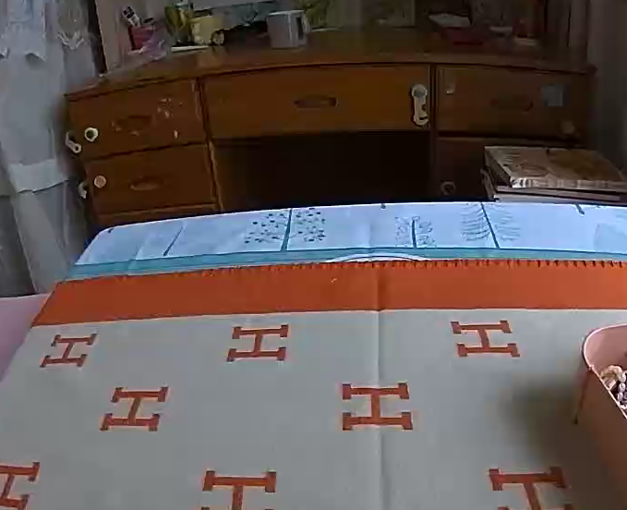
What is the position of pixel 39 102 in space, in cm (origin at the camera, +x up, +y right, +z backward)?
(42.3, -69.1, -130.2)

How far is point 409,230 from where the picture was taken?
582 mm

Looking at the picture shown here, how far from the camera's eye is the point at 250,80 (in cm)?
120.9

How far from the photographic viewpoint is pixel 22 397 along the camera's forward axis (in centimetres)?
41.5

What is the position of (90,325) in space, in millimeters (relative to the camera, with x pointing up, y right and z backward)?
(-56, -204, -492)

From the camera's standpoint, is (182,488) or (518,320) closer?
(182,488)

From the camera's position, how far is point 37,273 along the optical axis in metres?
1.374

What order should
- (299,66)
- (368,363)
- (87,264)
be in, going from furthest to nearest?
(299,66), (87,264), (368,363)

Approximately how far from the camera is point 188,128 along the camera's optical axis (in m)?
1.271

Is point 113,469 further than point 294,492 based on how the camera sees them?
Yes

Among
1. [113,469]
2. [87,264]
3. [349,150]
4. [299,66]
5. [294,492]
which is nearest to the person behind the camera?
[294,492]

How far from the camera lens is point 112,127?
127.9 centimetres

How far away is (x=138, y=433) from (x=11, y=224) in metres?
1.178

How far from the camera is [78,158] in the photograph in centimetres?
132.7

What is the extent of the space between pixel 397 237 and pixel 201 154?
0.838 metres

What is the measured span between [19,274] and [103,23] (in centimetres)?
71.4

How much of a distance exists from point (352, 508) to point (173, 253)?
1.215ft

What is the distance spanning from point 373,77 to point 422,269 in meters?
0.770

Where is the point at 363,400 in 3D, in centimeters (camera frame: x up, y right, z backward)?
(-9.8, 3.3, -37.3)

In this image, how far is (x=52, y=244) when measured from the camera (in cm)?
138.0

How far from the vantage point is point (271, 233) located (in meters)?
0.604

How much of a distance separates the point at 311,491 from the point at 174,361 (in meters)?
0.171
